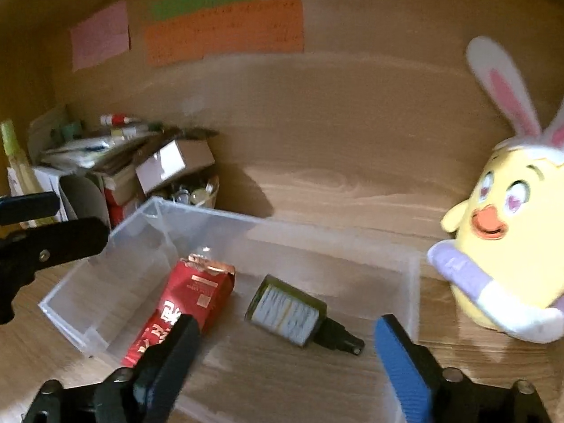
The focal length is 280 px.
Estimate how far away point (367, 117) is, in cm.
26.1
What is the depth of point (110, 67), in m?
0.280
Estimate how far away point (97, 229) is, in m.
0.105
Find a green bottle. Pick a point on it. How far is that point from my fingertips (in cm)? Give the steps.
Where the fingertips would meet: at (287, 324), depth ≈ 12.9 cm
Green bottle: at (281, 309), depth ≈ 20.5 cm
Forward = object depth - fingertip depth = 20.5 - 12.9 = 7.6 cm
Right of the fingertips ≈ -0.4 cm
Down from the fingertips ≈ 1.0 cm
Distance = √(forward² + right² + down²) = √(7.6² + (-0.4)² + 1.0²) = 7.7 cm
